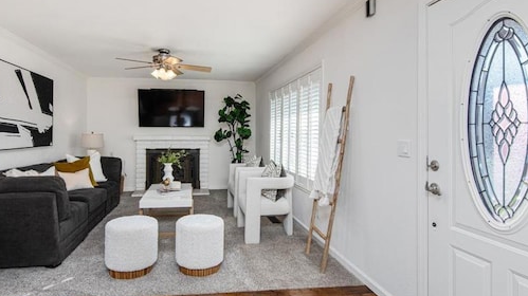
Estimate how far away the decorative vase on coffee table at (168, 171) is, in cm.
437.1
